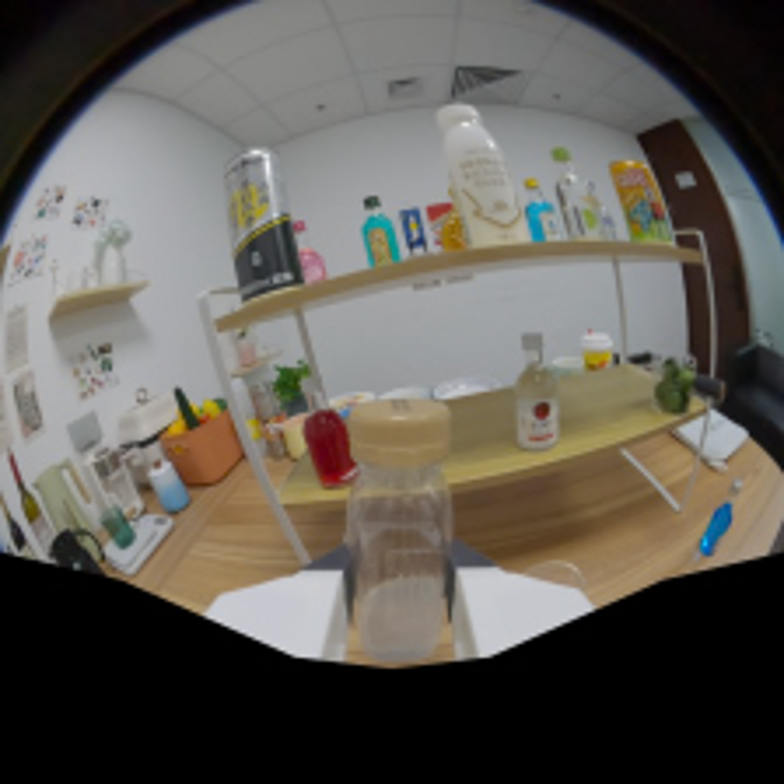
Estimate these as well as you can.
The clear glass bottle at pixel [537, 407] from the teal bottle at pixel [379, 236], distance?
Roughly 22.9cm.
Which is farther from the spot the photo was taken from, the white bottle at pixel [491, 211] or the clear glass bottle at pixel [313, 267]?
The clear glass bottle.
